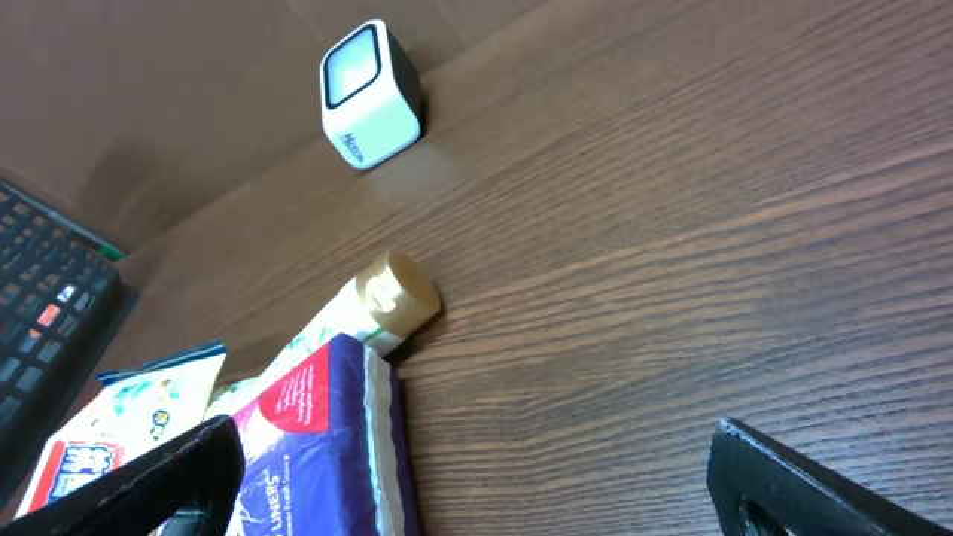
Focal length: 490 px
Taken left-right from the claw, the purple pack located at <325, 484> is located 6 cm left.
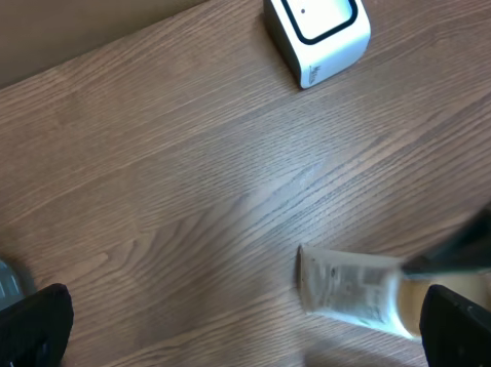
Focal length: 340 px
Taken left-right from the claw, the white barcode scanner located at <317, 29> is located 8 cm right.
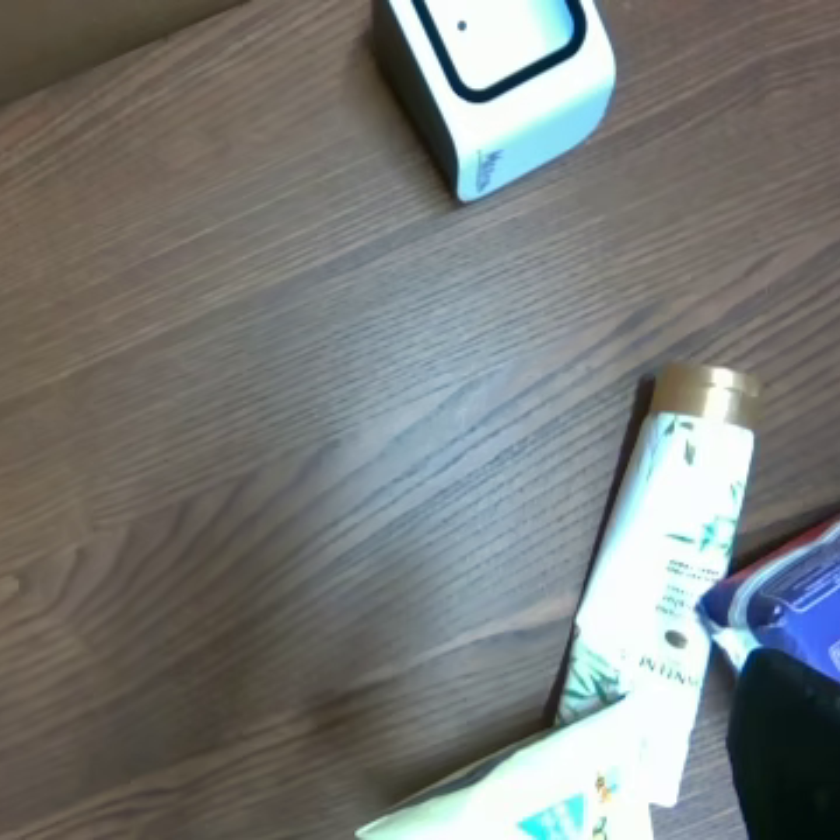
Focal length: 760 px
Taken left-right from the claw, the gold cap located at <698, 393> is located 18 cm right.
